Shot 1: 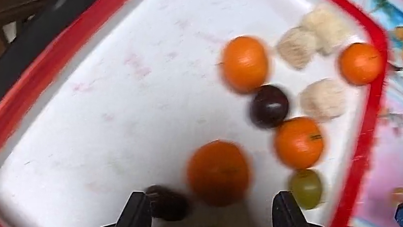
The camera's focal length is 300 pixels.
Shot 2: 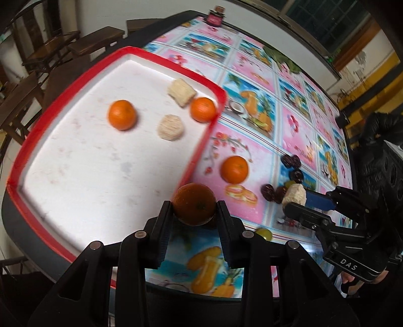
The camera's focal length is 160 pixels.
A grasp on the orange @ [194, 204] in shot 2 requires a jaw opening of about 3.3 cm.
